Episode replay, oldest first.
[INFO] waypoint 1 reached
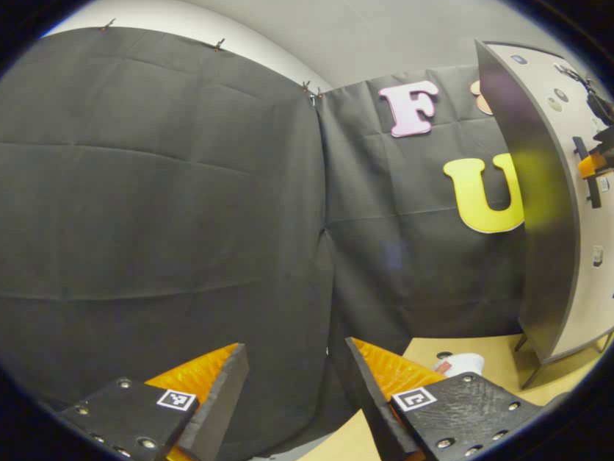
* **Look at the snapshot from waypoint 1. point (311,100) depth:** 1.262 m
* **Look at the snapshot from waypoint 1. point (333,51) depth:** 1.964 m
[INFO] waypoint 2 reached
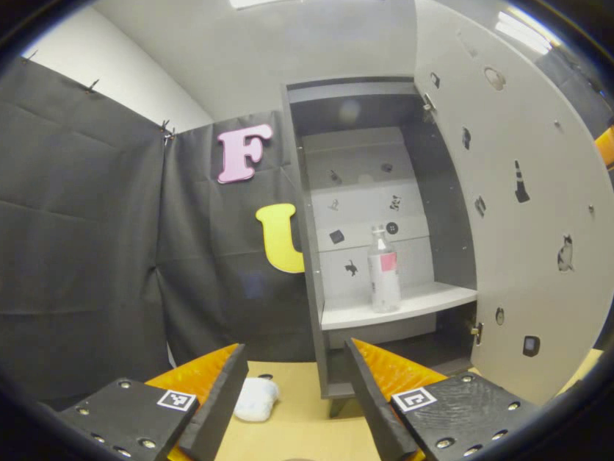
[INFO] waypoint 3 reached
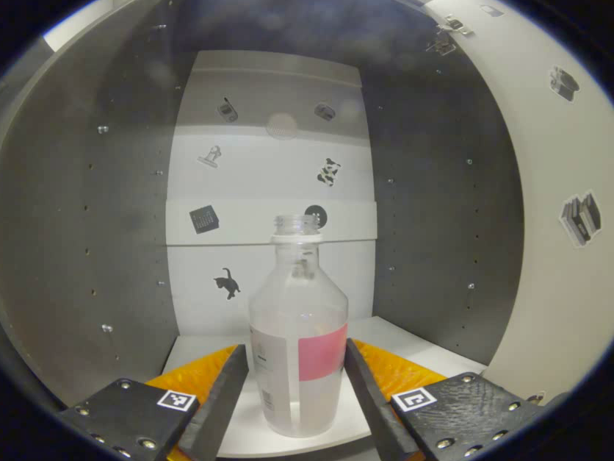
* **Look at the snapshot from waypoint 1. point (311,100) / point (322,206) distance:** 0.814 m
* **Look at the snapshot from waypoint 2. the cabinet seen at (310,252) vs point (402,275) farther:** point (402,275)
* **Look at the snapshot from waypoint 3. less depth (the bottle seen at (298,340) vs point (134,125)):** the bottle seen at (298,340)
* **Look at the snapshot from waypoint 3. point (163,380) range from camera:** 0.082 m
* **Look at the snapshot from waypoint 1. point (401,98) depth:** 0.937 m
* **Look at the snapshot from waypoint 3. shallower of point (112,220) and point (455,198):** point (112,220)
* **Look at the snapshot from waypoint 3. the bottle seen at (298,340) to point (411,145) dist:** 0.362 m
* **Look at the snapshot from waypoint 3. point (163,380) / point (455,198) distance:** 0.358 m
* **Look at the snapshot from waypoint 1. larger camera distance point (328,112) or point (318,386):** point (328,112)
